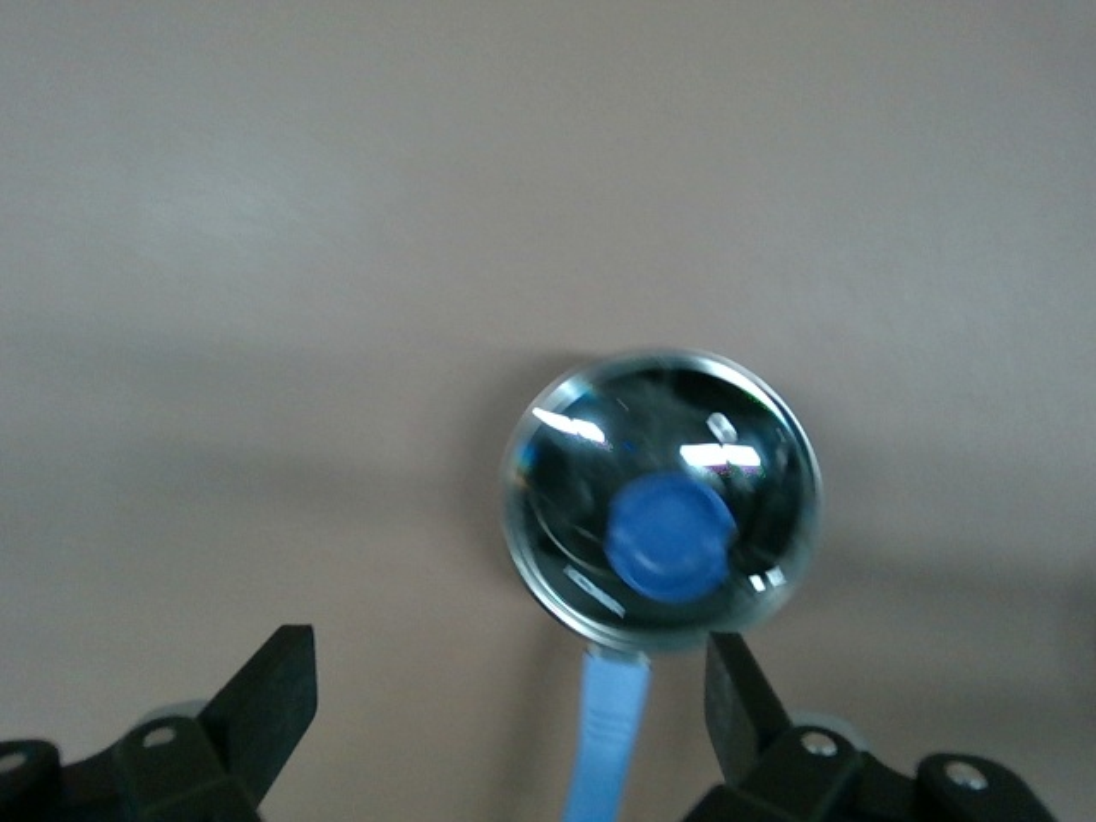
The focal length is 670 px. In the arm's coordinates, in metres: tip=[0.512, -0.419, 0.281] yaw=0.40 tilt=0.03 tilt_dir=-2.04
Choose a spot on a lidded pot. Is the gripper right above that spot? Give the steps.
Lidded pot: pixel (565, 514)
Going straight down, the gripper lands at: (542, 490)
Error right in the image: about 0.013 m
Error up in the image: about -0.016 m
Image right, in the arm's axes = (cos(yaw), sin(yaw)) = (cos(0.40), sin(0.40)) = (0.921, 0.389)
Image up, in the arm's axes = (-sin(yaw), cos(yaw)) = (-0.389, 0.921)
Move = error right * image right + error up * image up = 0.013 * (0.921, 0.389) + (-0.016) * (-0.389, 0.921) = (0.018, -0.010) m
Target = tip + move = (0.512, -0.419) + (0.018, -0.010) = (0.530, -0.429) m
Length of the move = sqrt(0.018^2 + (-0.010)^2) = 0.021 m
Lined up (within 0.02 m)? 0.021 >= 0.02, so no
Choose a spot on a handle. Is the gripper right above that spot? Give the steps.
Handle: pixel (610, 737)
Going straight down, the gripper lands at: (542, 490)
Error right in the image: about 0.035 m
Error up in the image: about -0.145 m
Image right, in the arm's axes = (cos(yaw), sin(yaw)) = (cos(0.40), sin(0.40)) = (0.921, 0.389)
Image up, in the arm's axes = (-sin(yaw), cos(yaw)) = (-0.389, 0.921)
Move = error right * image right + error up * image up = 0.035 * (0.921, 0.389) + (-0.145) * (-0.389, 0.921) = (0.089, -0.120) m
Target = tip + move = (0.512, -0.419) + (0.089, -0.120) = (0.601, -0.539) m
Length of the move = sqrt(0.089^2 + (-0.120)^2) = 0.149 m
Lined up (within 0.02 m)? 0.149 >= 0.02, so no
